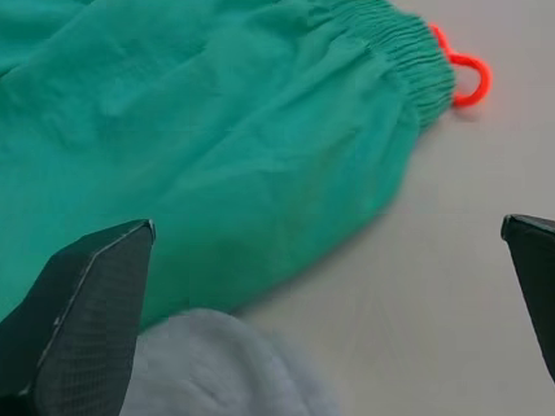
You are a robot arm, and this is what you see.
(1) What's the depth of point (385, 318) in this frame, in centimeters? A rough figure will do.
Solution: 17 centimeters
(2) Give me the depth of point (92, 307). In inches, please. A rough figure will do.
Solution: 3 inches
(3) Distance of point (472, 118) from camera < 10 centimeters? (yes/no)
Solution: no
